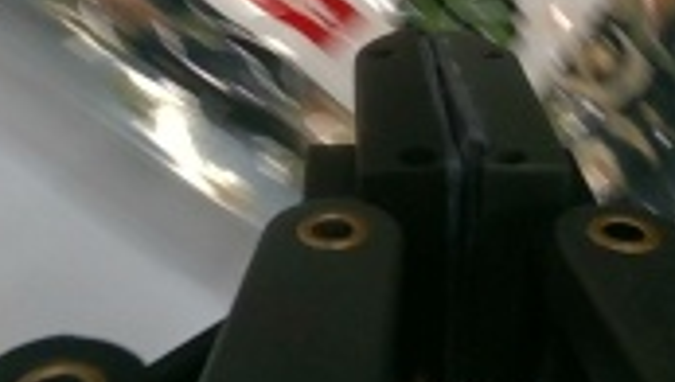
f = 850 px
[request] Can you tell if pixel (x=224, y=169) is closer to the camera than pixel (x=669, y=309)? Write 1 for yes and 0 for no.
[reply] 0
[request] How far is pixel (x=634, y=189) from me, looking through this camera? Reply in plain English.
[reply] Pixel (x=634, y=189) sits 161 millimeters from the camera.
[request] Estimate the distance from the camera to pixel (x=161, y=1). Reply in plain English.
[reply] As far as I can tell, pixel (x=161, y=1) is 153 millimeters from the camera.
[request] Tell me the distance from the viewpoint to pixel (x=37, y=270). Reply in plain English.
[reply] The estimated depth of pixel (x=37, y=270) from the camera is 142 millimeters.
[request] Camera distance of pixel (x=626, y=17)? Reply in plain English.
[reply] The distance from the camera to pixel (x=626, y=17) is 174 millimeters.
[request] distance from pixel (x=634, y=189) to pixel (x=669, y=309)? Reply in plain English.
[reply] Taking depth into account, pixel (x=634, y=189) and pixel (x=669, y=309) are 100 millimeters apart.
